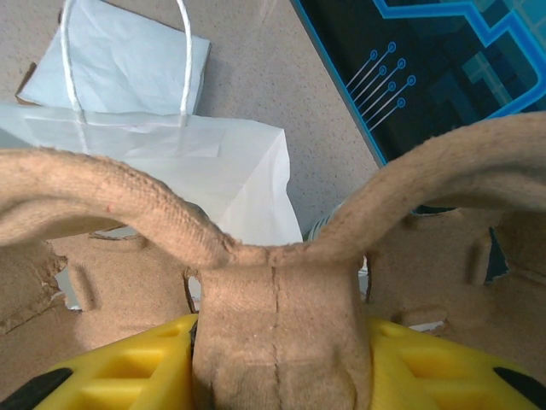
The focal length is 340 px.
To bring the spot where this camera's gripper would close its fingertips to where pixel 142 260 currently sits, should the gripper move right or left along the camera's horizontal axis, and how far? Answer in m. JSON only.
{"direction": "left", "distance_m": 0.042}

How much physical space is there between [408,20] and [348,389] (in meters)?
0.646

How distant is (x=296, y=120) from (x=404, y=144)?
214 mm

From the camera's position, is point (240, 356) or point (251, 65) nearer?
point (240, 356)

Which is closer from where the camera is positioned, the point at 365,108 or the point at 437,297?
the point at 437,297

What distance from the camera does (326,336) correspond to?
2.61 inches

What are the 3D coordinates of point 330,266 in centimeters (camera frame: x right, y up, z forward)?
(1.2, -1.2, 6.9)

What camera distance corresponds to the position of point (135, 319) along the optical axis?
112mm

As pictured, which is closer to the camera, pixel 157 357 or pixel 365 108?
pixel 157 357

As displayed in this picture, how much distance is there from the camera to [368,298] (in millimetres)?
97

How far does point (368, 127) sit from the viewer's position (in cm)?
70.0

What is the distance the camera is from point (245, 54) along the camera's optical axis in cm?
63.9

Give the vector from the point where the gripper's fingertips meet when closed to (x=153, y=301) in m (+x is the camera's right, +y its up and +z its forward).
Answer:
(-0.040, 0.004, 0.015)

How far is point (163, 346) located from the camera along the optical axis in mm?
71

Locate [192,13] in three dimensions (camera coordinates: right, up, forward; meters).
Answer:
(-0.155, 0.370, 0.628)

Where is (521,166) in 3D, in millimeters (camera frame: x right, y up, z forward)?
(48, 8, 65)

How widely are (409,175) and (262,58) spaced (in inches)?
25.88

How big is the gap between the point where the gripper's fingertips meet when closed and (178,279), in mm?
34

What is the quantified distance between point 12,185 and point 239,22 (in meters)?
0.701

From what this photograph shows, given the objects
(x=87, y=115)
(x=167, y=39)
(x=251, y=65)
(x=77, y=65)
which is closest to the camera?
(x=87, y=115)

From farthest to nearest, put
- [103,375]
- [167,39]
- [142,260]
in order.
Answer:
[167,39] > [142,260] > [103,375]

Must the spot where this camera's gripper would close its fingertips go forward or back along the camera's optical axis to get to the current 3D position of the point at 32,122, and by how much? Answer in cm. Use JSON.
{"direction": "forward", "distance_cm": 12.6}

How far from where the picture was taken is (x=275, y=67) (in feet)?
2.144

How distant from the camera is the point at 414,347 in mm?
70

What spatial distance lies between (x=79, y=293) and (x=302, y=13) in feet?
2.626

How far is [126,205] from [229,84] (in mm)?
583

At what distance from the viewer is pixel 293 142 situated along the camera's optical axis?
1.987 feet
